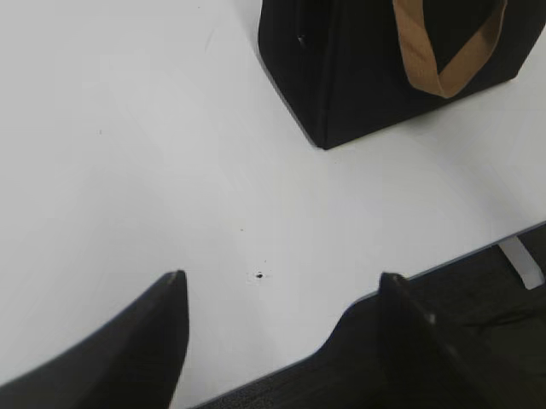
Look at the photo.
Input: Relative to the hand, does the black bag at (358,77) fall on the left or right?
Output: right
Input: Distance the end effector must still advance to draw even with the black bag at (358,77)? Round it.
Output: 0.27 metres
